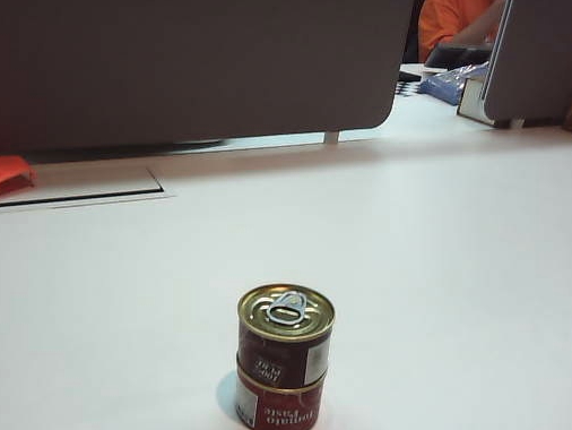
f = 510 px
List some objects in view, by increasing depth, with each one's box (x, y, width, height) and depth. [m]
- tomato paste can: [237, 284, 98, 105]; 0.271 m
- blue plastic bag: [418, 62, 70, 43]; 1.159 m

